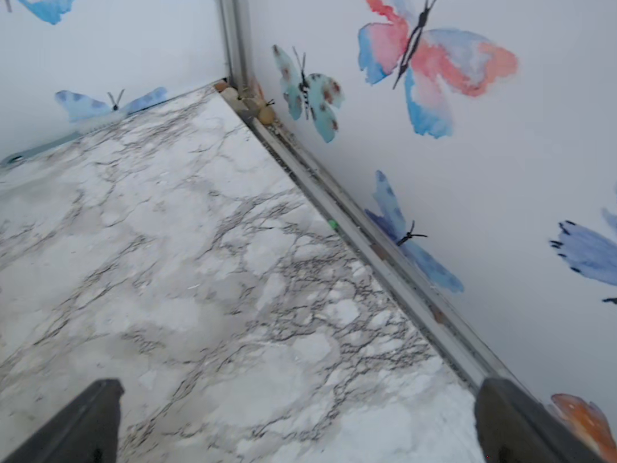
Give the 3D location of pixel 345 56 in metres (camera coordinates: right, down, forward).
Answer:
(0.038, -0.169, 0.382)

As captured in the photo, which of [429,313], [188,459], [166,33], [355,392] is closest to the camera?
[188,459]

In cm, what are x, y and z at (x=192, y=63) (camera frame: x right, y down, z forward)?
(-16.9, -22.8, 52.7)

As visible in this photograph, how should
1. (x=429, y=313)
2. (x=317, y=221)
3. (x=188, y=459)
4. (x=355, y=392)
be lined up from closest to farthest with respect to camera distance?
(x=188, y=459)
(x=355, y=392)
(x=429, y=313)
(x=317, y=221)

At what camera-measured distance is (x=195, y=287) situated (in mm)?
368

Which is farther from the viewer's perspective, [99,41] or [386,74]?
[99,41]

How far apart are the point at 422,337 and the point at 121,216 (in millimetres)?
324

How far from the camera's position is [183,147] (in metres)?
0.47

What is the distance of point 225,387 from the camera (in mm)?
324

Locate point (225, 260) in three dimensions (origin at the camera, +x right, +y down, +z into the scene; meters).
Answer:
(-0.084, 0.025, 0.385)

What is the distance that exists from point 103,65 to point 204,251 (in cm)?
27.5

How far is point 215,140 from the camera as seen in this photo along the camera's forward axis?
482 millimetres

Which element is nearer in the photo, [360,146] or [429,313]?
[429,313]

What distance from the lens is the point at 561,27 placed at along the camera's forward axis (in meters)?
0.22

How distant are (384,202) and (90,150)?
1.202 feet

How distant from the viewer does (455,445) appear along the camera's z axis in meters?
0.31

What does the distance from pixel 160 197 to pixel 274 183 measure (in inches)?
5.14

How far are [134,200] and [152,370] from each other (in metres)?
0.18

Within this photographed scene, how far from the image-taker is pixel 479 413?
0.332 ft

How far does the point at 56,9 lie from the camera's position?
393 mm

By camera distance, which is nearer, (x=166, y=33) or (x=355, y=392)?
(x=355, y=392)

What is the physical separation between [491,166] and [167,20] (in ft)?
1.38

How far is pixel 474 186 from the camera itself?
1.081ft
